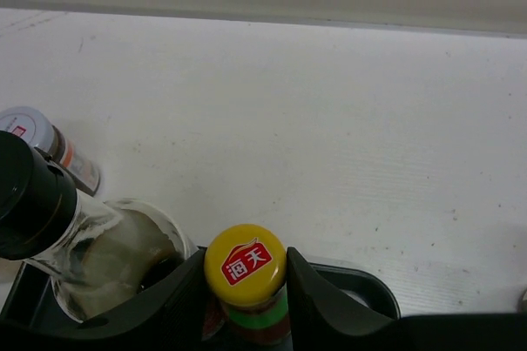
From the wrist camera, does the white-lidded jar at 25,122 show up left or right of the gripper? left
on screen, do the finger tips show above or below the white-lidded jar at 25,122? below
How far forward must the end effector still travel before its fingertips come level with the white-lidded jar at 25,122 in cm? 16.6
